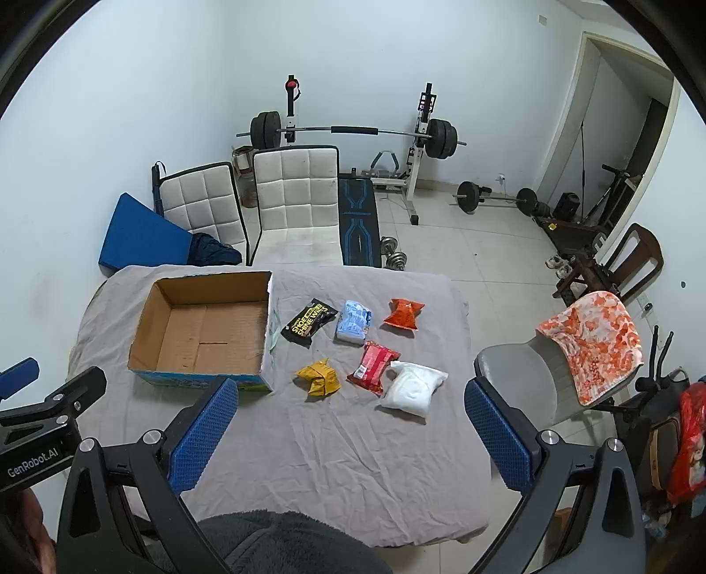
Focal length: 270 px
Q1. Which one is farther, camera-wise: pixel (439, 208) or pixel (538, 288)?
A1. I think pixel (439, 208).

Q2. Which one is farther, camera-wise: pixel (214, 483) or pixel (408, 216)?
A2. I think pixel (408, 216).

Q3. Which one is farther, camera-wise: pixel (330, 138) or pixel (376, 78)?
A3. I think pixel (330, 138).

